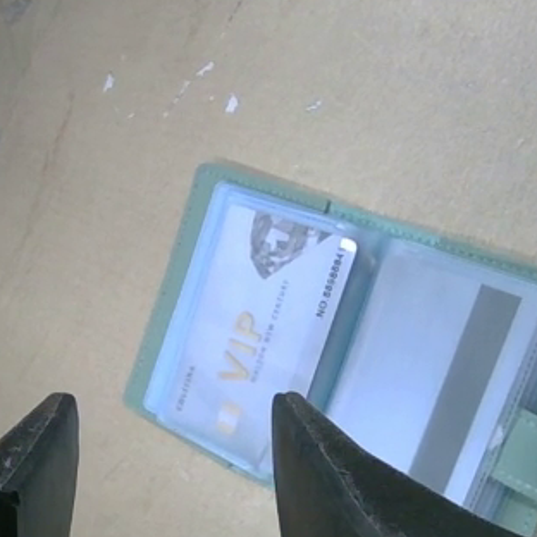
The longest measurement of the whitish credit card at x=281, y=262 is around 8.5 centimeters.
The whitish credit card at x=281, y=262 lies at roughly 26.3 centimeters from the camera.
